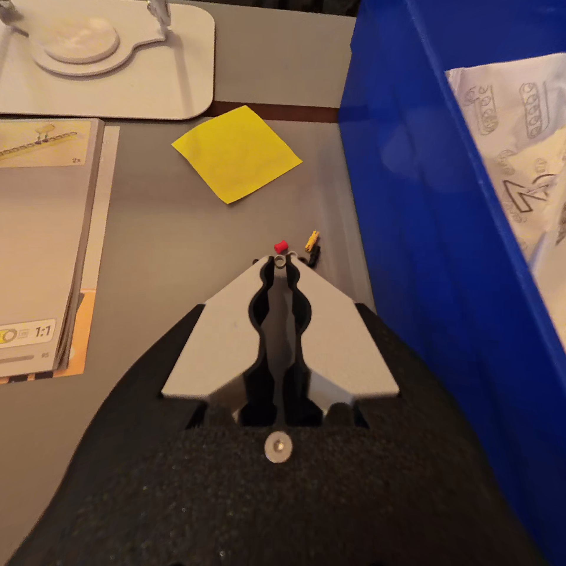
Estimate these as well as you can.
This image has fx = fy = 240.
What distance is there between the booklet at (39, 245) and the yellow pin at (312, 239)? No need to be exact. 180 mm
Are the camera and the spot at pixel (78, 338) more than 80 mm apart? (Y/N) Y
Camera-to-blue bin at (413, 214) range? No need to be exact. 109 mm
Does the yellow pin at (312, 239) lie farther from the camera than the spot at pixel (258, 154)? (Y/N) N
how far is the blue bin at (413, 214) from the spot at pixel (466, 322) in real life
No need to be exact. 53 mm
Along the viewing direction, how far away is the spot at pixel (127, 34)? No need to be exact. 221 mm
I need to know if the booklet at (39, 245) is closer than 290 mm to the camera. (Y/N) Y
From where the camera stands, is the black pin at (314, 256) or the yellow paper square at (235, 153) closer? The black pin
